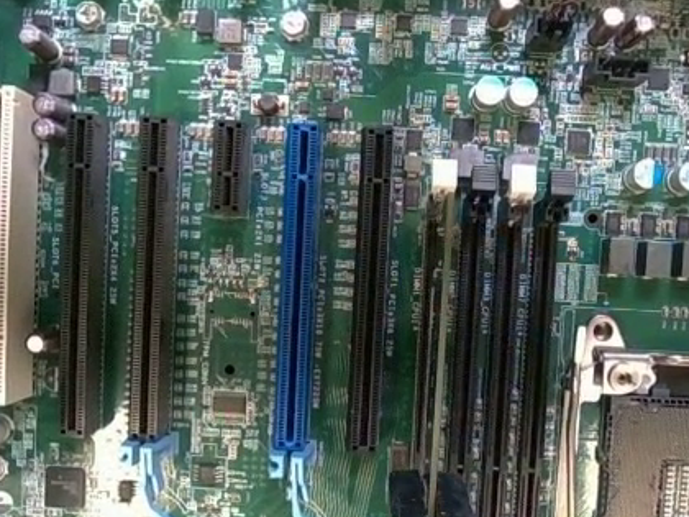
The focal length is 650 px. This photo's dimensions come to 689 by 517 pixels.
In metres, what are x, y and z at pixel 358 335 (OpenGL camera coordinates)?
(0.004, -0.021, -0.177)

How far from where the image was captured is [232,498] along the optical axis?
0.603ft

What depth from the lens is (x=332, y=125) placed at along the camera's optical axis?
18.7cm

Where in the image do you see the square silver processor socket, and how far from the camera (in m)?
(688, 483), 0.178 m

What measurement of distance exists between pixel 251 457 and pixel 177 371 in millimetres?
33

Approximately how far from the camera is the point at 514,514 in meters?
0.178

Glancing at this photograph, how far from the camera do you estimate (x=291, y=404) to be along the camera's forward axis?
177 millimetres

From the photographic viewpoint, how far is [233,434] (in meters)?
0.185

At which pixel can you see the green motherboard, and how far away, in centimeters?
(230,335), 18.6 centimeters

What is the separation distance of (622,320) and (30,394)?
0.557ft

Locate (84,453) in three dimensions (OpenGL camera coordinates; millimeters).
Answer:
(-75, -57, -186)

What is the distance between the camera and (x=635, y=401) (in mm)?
179

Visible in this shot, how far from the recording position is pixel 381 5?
187 mm

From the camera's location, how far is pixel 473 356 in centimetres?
17.9

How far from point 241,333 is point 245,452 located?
0.112 feet

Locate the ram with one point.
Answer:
[433, 353]

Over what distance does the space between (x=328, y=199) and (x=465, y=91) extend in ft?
0.162
